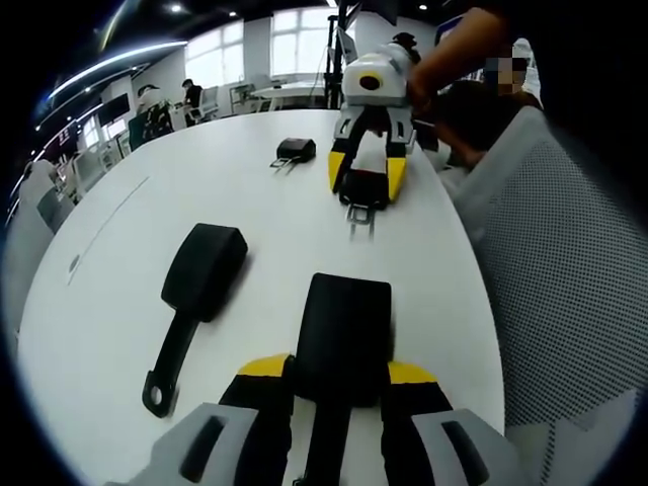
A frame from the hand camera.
| the spot at pixel (200, 345) camera depth | 0.121 m |
| the spot at pixel (307, 430) depth from viewpoint | 0.093 m |
| depth of the spot at pixel (393, 251) | 0.181 m |
| the spot at pixel (311, 430) depth | 0.093 m |
| the spot at pixel (196, 106) range from camera | 2.427 m |
| farther target (the spot at pixel (317, 324), the spot at pixel (190, 249)) | the spot at pixel (190, 249) |
| est. distance the spot at pixel (196, 106) to the spot at pixel (307, 430) | 4.257 m |
